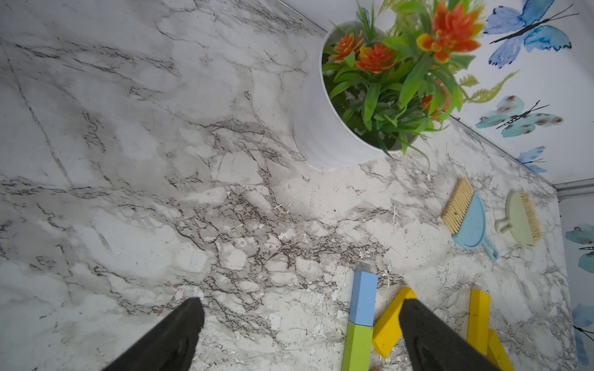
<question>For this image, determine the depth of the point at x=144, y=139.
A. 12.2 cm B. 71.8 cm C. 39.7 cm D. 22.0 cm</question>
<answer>D</answer>
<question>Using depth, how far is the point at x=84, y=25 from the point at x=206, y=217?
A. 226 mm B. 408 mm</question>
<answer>A</answer>
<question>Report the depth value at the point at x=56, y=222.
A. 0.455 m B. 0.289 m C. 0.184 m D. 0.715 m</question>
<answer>C</answer>
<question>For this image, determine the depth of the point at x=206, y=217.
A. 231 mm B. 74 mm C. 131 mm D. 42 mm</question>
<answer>A</answer>
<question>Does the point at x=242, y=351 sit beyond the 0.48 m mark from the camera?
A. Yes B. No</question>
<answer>B</answer>
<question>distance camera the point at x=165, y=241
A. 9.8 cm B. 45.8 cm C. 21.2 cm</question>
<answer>C</answer>
